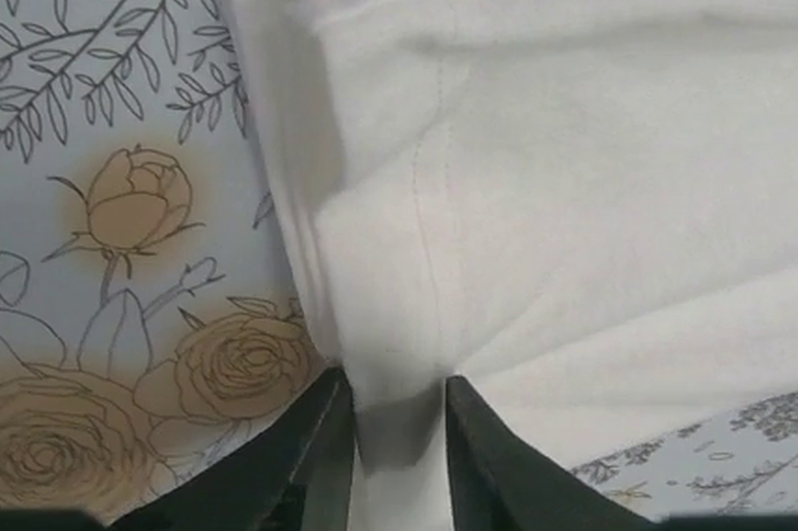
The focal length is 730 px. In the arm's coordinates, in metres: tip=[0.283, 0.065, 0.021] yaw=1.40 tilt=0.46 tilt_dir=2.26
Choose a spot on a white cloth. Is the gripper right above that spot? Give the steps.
White cloth: pixel (649, 161)
Going straight down, the gripper lands at: (386, 372)
Error right in the image: about 0.055 m
Error up in the image: about 0.042 m
Image right, in the arm's axes = (cos(yaw), sin(yaw)) = (cos(1.40), sin(1.40)) = (0.170, 0.985)
Image up, in the arm's axes = (-sin(yaw), cos(yaw)) = (-0.985, 0.170)
Move = error right * image right + error up * image up = 0.055 * (0.170, 0.985) + 0.042 * (-0.985, 0.170) = (-0.032, 0.061) m
Target = tip + move = (0.283, 0.065) + (-0.032, 0.061) = (0.251, 0.126) m
Length of the move = sqrt((-0.032)^2 + 0.061^2) = 0.069 m
Lined up (within 0.02 m)? 0.069 >= 0.02, so no
